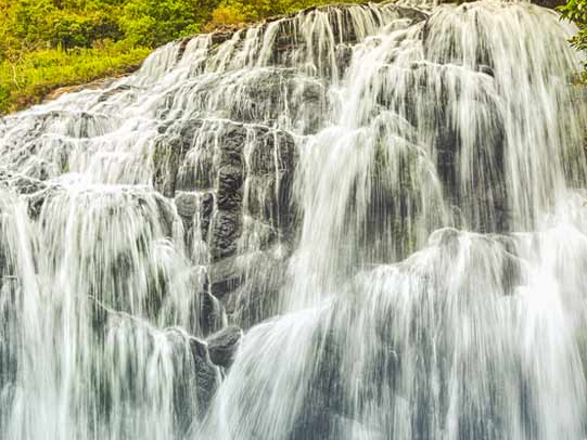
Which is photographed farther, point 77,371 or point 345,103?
point 345,103

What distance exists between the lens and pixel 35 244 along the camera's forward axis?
30.0 ft

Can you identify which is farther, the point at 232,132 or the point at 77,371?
the point at 232,132

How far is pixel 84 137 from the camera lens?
1218 cm

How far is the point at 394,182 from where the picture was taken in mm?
9649

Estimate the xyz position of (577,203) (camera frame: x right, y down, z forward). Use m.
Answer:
(4.60, -0.29, 9.57)

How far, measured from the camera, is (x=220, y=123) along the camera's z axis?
34.9 feet

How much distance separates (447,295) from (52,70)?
1786cm

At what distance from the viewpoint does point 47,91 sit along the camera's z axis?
58.3 feet

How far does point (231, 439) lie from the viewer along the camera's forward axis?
8.18m

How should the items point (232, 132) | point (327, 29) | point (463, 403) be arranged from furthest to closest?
point (327, 29)
point (232, 132)
point (463, 403)

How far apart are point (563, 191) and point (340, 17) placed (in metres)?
7.27

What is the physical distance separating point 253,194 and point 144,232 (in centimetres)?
209

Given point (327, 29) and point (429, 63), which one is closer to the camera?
point (429, 63)

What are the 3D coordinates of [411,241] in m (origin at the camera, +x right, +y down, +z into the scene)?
(1.93, 0.34, 9.37)

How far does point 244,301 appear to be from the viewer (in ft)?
29.5

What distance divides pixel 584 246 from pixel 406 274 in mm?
2641

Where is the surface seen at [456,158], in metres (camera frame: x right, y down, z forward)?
(2.85, -1.11, 10.07)

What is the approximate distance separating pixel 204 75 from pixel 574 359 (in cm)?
1055

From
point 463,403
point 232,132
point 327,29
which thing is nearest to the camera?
point 463,403

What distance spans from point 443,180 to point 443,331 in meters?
2.91

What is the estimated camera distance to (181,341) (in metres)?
8.71

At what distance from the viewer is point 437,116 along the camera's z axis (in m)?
10.4
